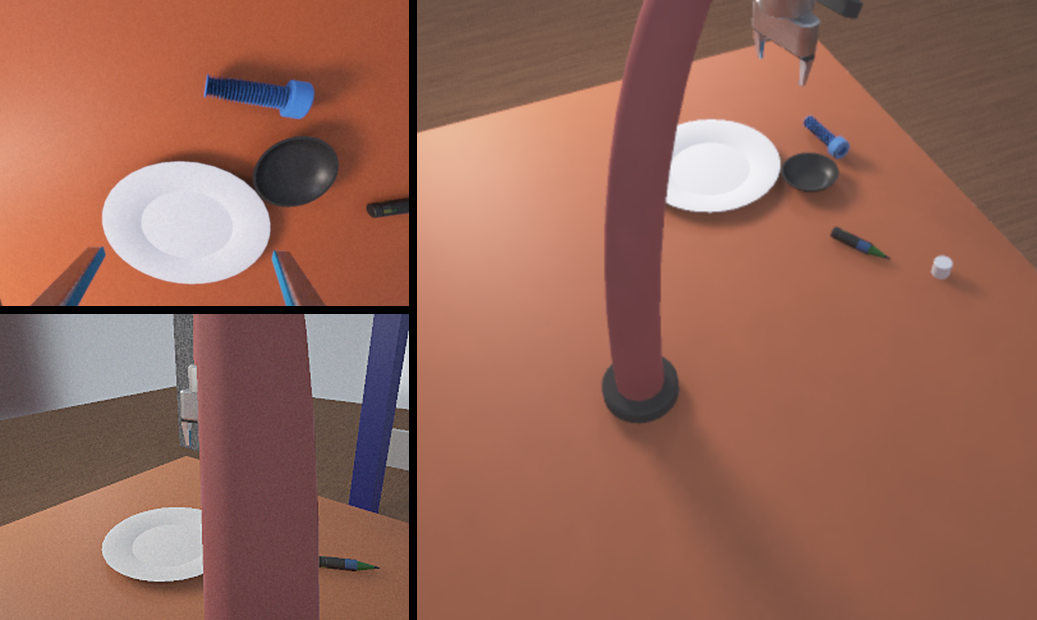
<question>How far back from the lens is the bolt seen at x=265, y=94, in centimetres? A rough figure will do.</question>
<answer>Close to 17 cm.</answer>
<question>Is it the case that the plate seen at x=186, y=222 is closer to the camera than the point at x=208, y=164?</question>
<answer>no</answer>
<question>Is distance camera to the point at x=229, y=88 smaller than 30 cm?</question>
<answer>yes</answer>
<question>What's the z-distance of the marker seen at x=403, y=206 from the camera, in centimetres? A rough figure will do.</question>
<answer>I'd estimate 22 cm.</answer>
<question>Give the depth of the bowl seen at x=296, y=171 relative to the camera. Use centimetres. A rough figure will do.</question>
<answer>About 22 cm from the camera.</answer>
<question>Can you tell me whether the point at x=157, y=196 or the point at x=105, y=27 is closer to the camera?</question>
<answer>It's the point at x=105, y=27.</answer>
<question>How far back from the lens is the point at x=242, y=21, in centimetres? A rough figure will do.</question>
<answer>About 16 cm.</answer>
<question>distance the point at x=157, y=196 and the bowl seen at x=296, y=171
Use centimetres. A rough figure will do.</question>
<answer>About 16 cm.</answer>
